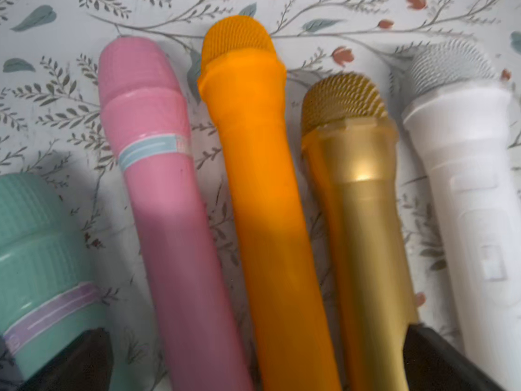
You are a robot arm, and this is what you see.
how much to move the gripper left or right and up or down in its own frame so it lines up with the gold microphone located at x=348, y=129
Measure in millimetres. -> The in-plane displacement from the gripper axis to the gold microphone located at x=348, y=129 amounts to 44 mm to the right and 38 mm up.
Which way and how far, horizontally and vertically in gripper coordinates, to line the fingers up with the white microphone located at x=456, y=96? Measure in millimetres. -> It's 100 mm to the right and 48 mm up in the gripper's frame.
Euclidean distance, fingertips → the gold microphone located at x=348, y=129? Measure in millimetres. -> Distance is 93 mm.
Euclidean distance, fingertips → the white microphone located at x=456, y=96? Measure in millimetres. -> Distance is 142 mm.
